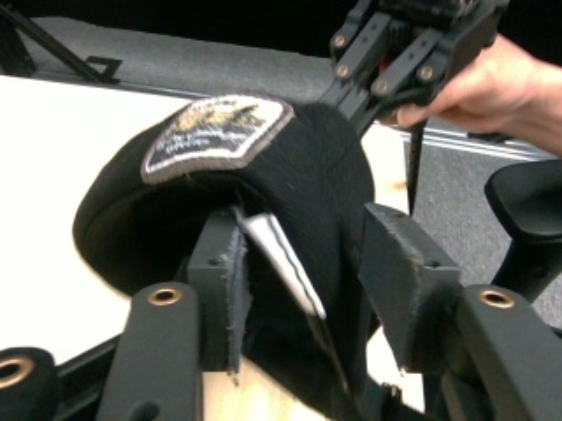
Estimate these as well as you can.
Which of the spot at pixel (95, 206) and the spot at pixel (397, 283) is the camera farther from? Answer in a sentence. Comparing the spot at pixel (397, 283) and the spot at pixel (95, 206), the more distant object is the spot at pixel (95, 206).
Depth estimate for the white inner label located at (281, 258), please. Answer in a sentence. The distance between the camera and the white inner label located at (281, 258) comes out to 9.9 centimeters.
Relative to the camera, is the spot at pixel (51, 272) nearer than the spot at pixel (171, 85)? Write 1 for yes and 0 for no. 1
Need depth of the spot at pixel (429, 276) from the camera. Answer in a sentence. The spot at pixel (429, 276) lies at roughly 7.4 centimeters from the camera.
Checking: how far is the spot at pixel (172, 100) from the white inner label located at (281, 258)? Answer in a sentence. The straight-line distance between the spot at pixel (172, 100) and the white inner label located at (281, 258) is 40.3 centimeters.
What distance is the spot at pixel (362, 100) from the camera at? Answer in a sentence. From the viewpoint of this photo, the spot at pixel (362, 100) is 19.8 centimeters away.
